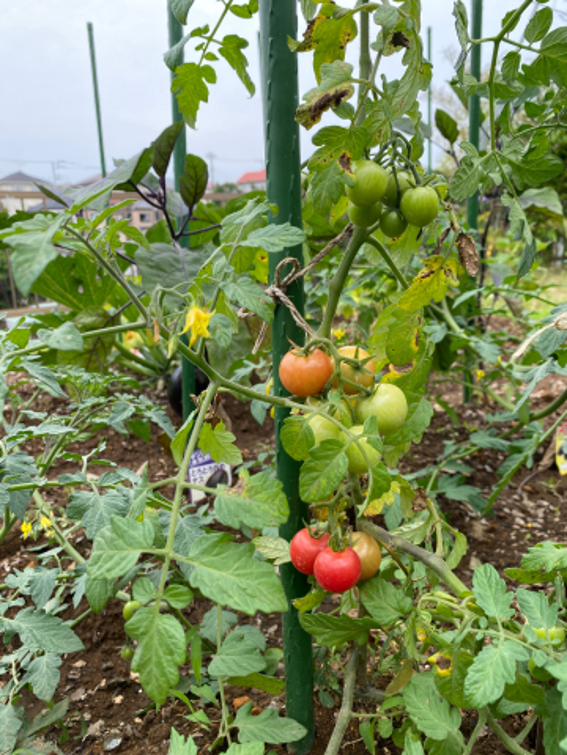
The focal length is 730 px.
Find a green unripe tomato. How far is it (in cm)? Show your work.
Position in the image: (385, 408)
Opposite edges: (356, 411), (407, 405)
Size in the image = sqrt((407 - 356)**2 + (411 - 405)**2) = 51 px
True size ~ 3.0 cm
Distance from the camera = focal length * true size / size in the image = 730 * 3.0 / 51 = 42.9 cm
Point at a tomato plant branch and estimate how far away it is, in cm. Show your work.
Position in the image: (340, 280)
Opposite edges: (320, 335), (359, 228)
Size in the image = sqrt((359 - 320)**2 + (335 - 228)**2) = 114 px
True size ~ 7.3 cm
Distance from the camera = focal length * true size / size in the image = 730 * 7.3 / 114 = 46.7 cm
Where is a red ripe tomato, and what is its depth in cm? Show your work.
Position in the image: (304, 371)
Opposite edges: (281, 378), (331, 367)
Size in the image = sqrt((331 - 281)**2 + (378 - 367)**2) = 51 px
True size ~ 3.1 cm
Distance from the camera = focal length * true size / size in the image = 730 * 3.1 / 51 = 44.4 cm
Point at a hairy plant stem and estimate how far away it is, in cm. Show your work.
Position in the image: (181, 486)
Opposite edges: (156, 612), (211, 383)
Size in the image = sqrt((211 - 156)**2 + (612 - 383)**2) = 236 px
True size ~ 12.7 cm
Distance from the camera = focal length * true size / size in the image = 730 * 12.7 / 236 = 39.3 cm
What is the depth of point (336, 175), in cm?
40.2
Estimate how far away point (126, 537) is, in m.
0.362
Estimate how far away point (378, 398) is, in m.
0.432
